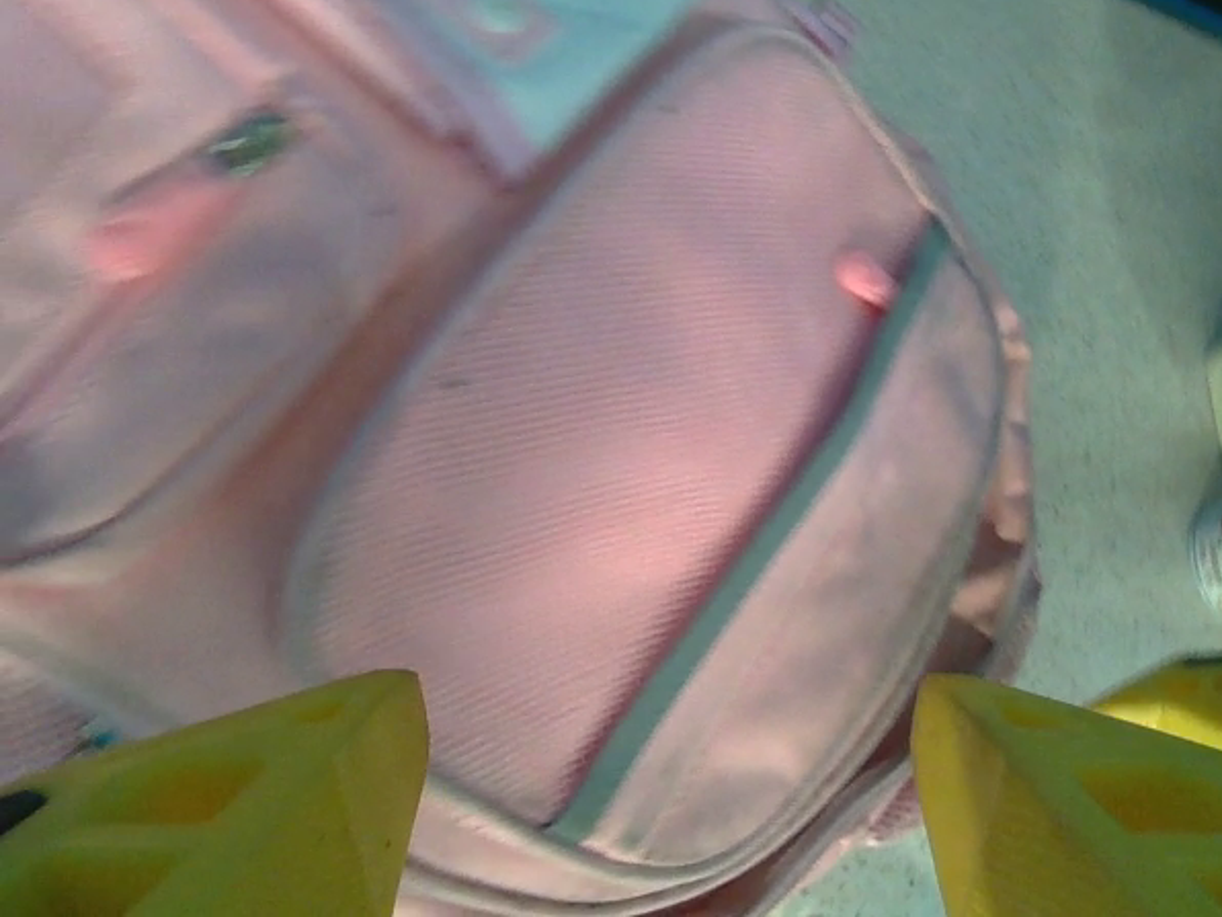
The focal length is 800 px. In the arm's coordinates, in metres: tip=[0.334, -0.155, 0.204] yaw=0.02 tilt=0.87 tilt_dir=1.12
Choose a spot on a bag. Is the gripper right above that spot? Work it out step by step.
Bag: at (489, 321)
Where the gripper would land: (465, 684)
Error right in the image ≈ -0.003 m
Error up in the image ≈ 0.078 m
Image right, in the arm's axes = (cos(yaw), sin(yaw)) = (cos(0.02), sin(0.02)) = (1.000, 0.020)
Image up, in the arm's axes = (-sin(yaw), cos(yaw)) = (-0.020, 1.000)
Move = error right × image right + error up × image up = -0.003 × (1.000, 0.020) + 0.078 × (-0.020, 1.000) = (-0.005, 0.078) m
Target = tip + move = (0.334, -0.155) + (-0.005, 0.078) = (0.329, -0.077) m
Length of the move = √((-0.005)² + 0.078²) = 0.078 m
Lined up (within 0.02 m)? 0.078 ≥ 0.02, so no
